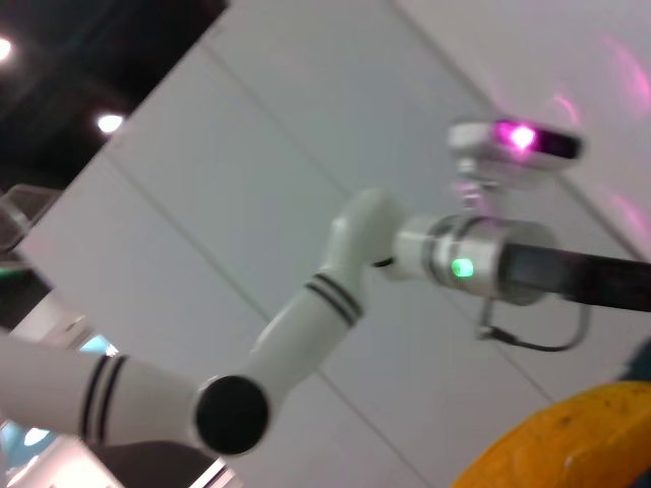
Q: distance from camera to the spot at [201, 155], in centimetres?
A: approximately 117.2 centimetres
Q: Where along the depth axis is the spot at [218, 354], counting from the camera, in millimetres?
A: approximately 1208 millimetres
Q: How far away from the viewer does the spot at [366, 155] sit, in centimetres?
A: approximately 114.1 centimetres
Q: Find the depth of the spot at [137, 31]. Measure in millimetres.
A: approximately 3548 millimetres
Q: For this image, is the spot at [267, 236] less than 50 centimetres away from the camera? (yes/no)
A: no
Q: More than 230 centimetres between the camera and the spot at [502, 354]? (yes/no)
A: no
